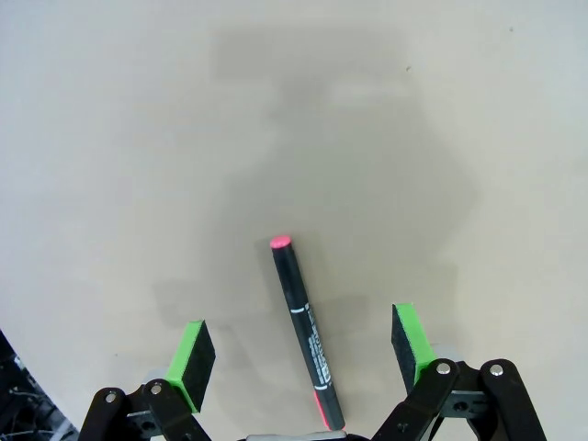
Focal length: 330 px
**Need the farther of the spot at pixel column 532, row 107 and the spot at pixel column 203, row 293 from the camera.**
The spot at pixel column 203, row 293.

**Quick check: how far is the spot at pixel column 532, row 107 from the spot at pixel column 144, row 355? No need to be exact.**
258mm.

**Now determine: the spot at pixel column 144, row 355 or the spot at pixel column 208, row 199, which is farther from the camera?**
The spot at pixel column 144, row 355.

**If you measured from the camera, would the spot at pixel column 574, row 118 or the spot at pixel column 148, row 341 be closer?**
The spot at pixel column 574, row 118.

